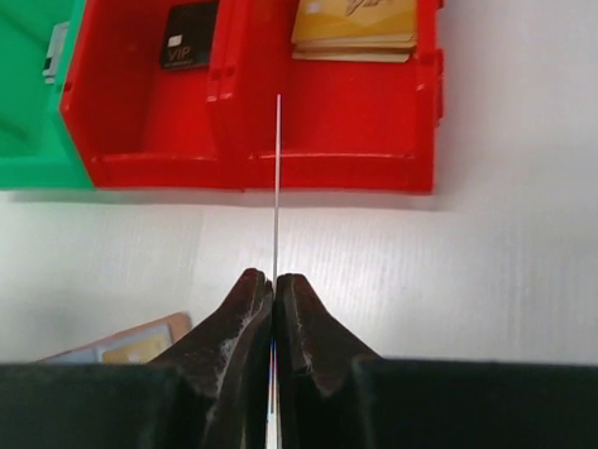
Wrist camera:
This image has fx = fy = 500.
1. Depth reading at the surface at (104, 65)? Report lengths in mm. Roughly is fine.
349
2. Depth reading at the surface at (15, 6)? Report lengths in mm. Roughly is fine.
409
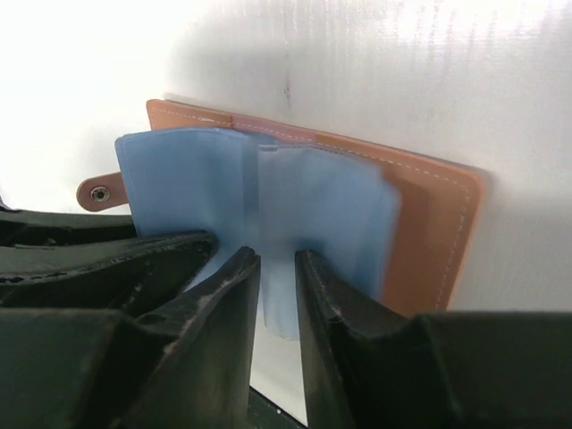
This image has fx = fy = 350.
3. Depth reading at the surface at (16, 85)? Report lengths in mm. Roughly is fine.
305
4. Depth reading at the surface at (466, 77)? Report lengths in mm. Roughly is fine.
91
